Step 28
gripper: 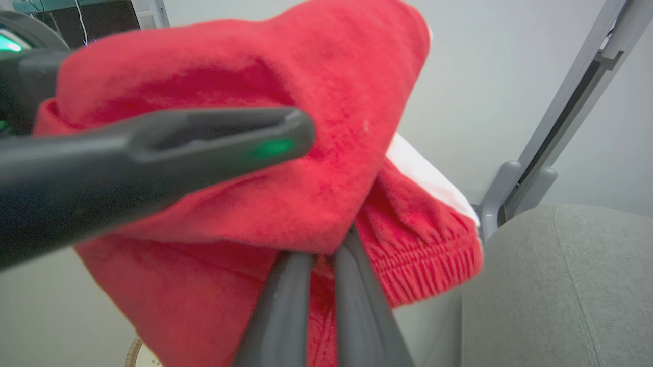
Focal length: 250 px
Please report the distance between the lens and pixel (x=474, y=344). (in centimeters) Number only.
34.6

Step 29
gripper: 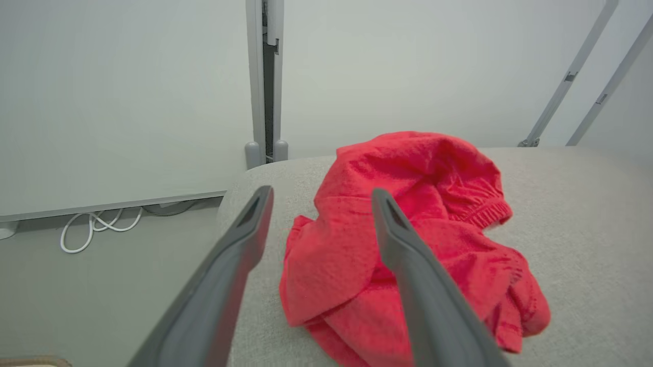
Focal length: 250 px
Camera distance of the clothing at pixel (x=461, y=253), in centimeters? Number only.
15.5

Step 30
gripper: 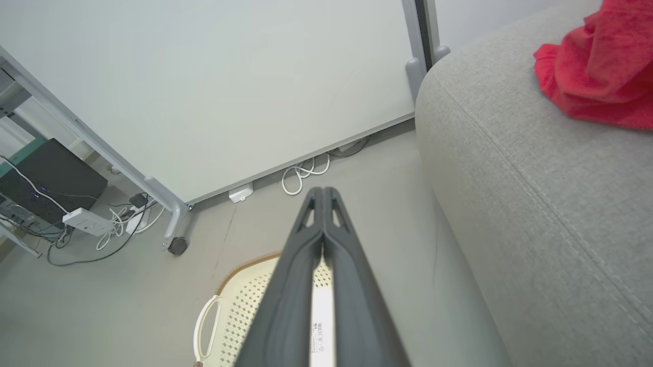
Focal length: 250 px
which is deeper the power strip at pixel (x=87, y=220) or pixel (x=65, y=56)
power strip at pixel (x=87, y=220)

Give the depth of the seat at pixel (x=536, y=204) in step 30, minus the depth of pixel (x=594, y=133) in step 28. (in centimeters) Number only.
-29.8

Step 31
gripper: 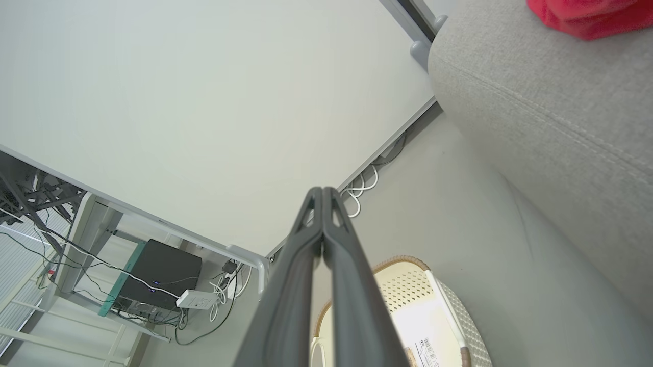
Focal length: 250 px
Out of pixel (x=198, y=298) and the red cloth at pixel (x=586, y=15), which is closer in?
red cloth at pixel (x=586, y=15)

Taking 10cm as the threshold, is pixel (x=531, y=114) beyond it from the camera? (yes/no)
yes

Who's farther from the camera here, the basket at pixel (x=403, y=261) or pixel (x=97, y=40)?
pixel (x=97, y=40)

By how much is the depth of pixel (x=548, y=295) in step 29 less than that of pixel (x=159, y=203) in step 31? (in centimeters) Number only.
59.7

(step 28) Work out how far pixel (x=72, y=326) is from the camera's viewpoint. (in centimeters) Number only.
50.0

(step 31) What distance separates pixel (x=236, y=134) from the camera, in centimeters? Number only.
73.0

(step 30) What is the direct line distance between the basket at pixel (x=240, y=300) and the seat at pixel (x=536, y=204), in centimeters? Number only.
54.7

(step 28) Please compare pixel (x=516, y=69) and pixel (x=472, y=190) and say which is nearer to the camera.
pixel (x=516, y=69)

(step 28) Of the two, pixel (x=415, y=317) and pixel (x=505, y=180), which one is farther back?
pixel (x=505, y=180)

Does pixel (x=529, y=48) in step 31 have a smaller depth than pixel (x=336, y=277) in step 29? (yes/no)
no

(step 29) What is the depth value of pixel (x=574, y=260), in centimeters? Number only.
28.6

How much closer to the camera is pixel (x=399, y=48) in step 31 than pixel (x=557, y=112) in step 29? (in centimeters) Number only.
27.8

